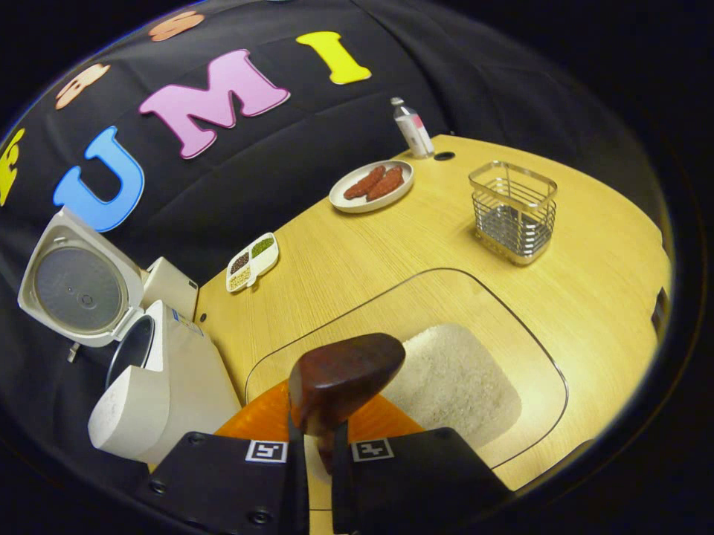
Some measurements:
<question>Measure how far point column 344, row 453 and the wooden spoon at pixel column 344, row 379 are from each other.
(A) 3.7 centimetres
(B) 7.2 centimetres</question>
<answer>A</answer>
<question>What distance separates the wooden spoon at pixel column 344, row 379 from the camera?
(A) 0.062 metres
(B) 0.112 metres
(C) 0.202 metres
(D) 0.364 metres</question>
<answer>A</answer>
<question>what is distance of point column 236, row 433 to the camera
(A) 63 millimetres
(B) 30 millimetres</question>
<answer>A</answer>
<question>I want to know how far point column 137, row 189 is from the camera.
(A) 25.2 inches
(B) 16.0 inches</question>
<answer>B</answer>
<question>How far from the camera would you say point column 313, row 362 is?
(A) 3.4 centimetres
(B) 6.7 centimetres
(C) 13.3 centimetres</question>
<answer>B</answer>
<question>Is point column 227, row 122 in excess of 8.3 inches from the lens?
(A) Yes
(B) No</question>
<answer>A</answer>
